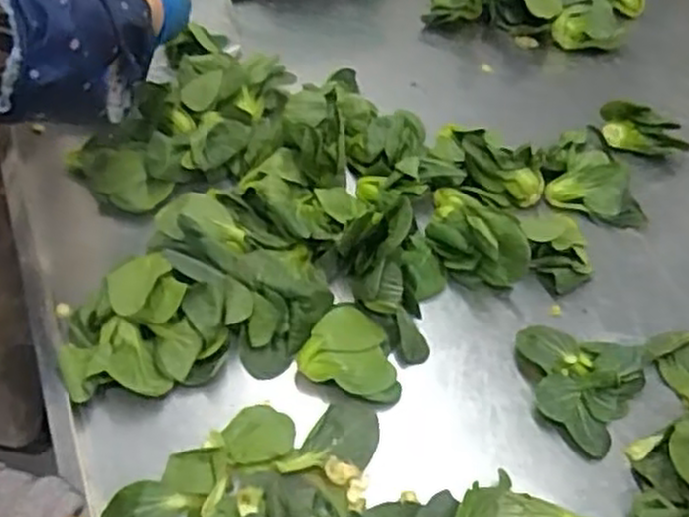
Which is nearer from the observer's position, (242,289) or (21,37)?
(21,37)

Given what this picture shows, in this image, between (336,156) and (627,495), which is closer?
(627,495)

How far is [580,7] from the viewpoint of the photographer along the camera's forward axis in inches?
41.23

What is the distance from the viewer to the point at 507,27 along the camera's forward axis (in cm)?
108.6

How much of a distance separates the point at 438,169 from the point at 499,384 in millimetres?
253

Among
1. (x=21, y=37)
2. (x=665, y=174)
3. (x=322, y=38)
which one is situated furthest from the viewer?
(x=322, y=38)

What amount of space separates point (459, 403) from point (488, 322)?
3.99 inches

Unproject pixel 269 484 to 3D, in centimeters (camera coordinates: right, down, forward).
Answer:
(-6.0, 18.1, 60.4)

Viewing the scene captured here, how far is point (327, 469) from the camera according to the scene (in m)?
0.62

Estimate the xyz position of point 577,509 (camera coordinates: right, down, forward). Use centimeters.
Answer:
(19.2, 20.7, 62.3)

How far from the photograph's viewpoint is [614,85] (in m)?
1.05

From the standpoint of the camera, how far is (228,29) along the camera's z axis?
101.6cm

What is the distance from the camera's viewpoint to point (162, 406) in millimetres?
672

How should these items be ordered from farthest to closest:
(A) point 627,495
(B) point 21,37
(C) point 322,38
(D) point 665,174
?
1. (C) point 322,38
2. (D) point 665,174
3. (A) point 627,495
4. (B) point 21,37

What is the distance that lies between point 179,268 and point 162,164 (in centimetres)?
15.0

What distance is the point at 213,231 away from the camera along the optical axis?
744 mm

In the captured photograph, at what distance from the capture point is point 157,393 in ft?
2.16

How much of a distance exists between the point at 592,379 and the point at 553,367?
3.7cm

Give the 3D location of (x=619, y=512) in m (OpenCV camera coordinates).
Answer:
(0.228, 0.211, 0.627)

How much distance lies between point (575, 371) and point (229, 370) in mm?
314

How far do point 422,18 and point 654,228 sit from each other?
46.3cm

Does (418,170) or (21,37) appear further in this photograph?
(418,170)

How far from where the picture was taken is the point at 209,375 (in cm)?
67.8
